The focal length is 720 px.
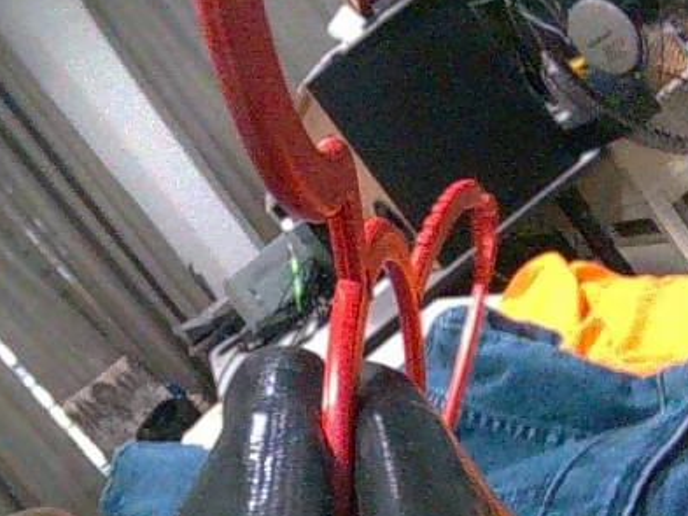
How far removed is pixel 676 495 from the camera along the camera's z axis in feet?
0.882

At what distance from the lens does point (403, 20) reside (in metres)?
1.093

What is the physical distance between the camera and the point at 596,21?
34.05 inches

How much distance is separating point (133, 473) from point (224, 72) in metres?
0.451

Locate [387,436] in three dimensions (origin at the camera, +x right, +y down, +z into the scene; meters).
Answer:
(0.005, 0.019, 0.074)

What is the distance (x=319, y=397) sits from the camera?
0.269ft

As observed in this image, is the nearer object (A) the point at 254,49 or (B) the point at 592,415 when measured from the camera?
(A) the point at 254,49

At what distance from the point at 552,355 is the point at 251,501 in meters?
0.340

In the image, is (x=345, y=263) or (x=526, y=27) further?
(x=526, y=27)

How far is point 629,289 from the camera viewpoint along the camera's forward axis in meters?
0.548

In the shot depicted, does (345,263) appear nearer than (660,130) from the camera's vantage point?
Yes

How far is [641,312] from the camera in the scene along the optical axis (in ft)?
1.640

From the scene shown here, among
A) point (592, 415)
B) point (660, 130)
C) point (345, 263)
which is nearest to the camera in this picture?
point (345, 263)

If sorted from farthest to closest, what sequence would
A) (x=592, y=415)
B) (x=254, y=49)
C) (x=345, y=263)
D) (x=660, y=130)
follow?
(x=660, y=130), (x=592, y=415), (x=345, y=263), (x=254, y=49)

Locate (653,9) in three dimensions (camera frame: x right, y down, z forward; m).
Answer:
(0.345, -0.277, 0.858)

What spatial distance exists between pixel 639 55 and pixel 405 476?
890 millimetres

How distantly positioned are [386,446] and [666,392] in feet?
1.001

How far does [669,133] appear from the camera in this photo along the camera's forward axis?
950 millimetres

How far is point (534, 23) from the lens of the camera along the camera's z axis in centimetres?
96.5

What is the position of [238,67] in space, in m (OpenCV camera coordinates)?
(-0.009, -0.017, 0.064)

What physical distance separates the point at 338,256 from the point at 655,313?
44.4 centimetres

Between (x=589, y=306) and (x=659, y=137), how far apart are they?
48.2cm

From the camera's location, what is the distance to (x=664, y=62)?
879mm
